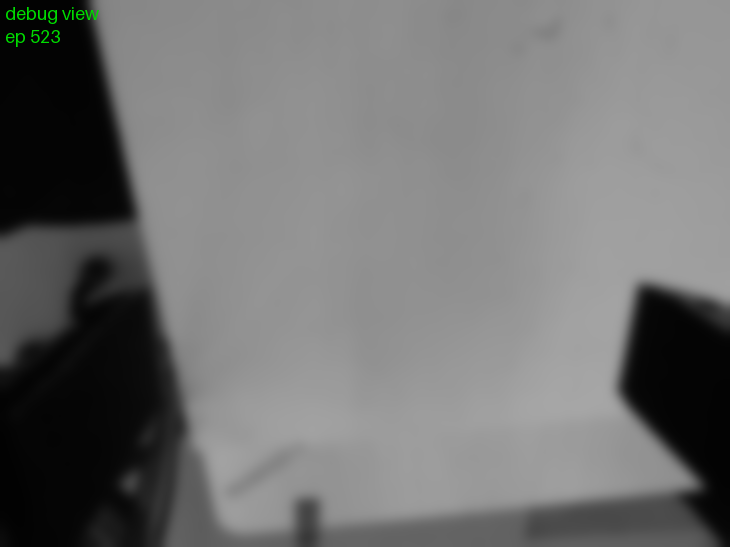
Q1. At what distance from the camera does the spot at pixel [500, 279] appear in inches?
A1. 13.3 inches

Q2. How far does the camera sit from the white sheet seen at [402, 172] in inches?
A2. 11.8 inches

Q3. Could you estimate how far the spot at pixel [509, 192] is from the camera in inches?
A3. 12.3 inches

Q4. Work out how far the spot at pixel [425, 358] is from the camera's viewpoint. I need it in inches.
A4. 14.1 inches

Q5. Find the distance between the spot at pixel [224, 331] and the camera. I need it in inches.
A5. 13.0 inches

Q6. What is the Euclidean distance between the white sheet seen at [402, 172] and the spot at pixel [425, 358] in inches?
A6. 5.4 inches

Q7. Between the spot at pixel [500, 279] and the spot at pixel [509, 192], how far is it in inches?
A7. 2.3 inches

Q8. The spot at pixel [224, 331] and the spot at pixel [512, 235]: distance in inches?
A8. 7.9 inches

